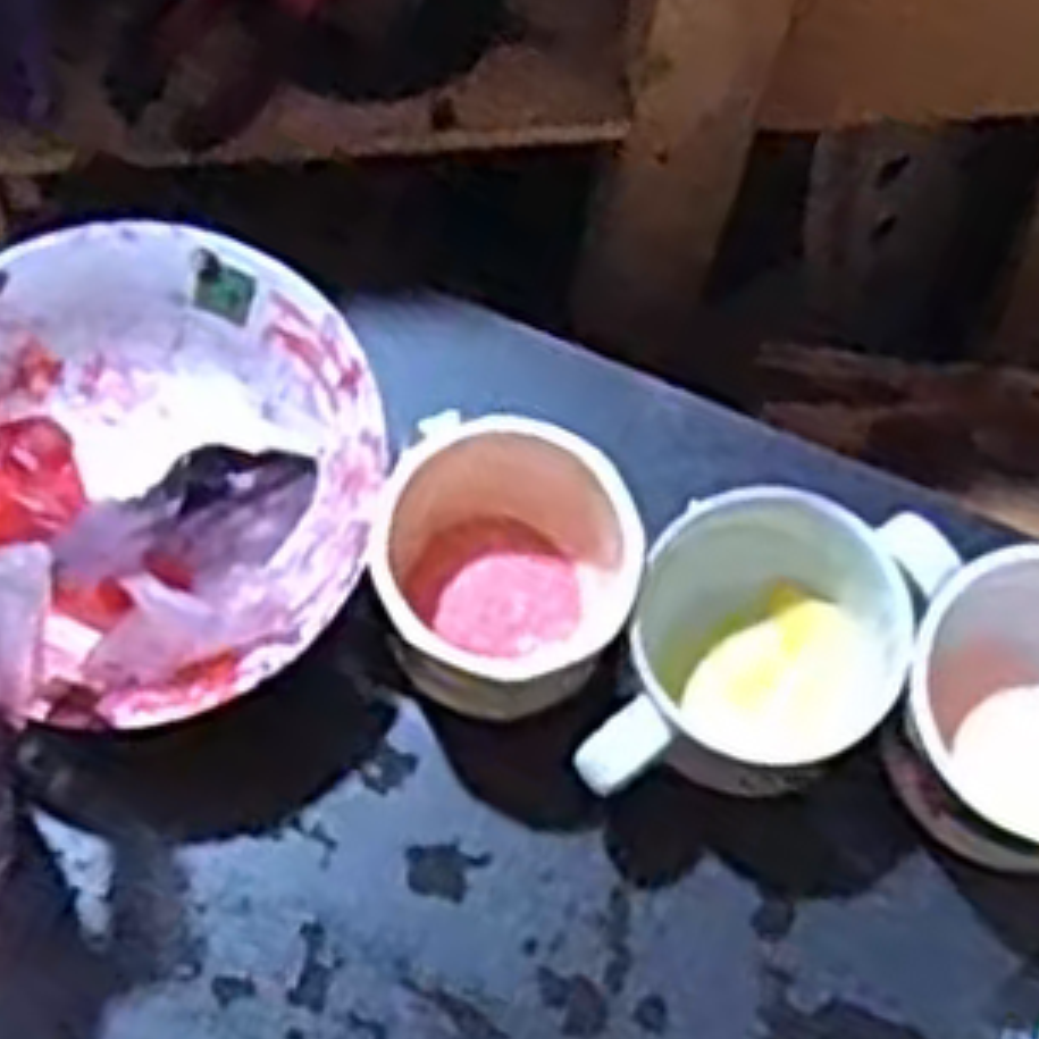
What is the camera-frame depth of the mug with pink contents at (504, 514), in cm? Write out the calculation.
Edge pixels: (506, 414), (506, 724)
Real span across the line of sight ≈ 9.5 cm
Apparent span = 724 - 414 = 310 px
Focal length ≈ 2050 px
Distance from the camera = focal length * real span / apparent span = 2050 * 9.5 / 310 = 62.8 cm
